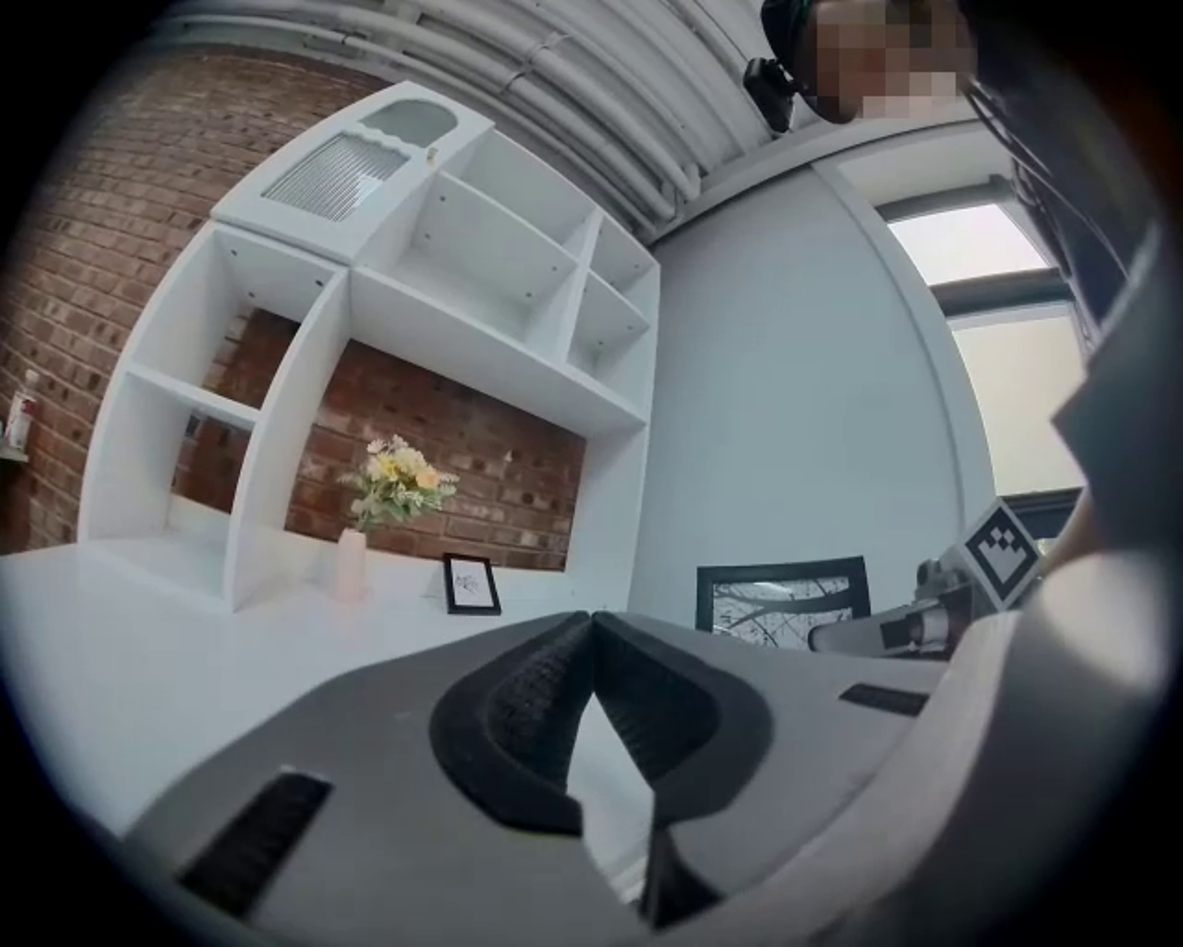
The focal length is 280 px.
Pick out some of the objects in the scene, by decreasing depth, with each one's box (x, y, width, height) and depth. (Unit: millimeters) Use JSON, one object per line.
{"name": "small black picture frame", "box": [442, 553, 61, 63], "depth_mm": 546}
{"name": "yellow flower bouquet", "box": [340, 435, 118, 98], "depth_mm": 412}
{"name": "pink vase", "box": [335, 529, 31, 74], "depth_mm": 361}

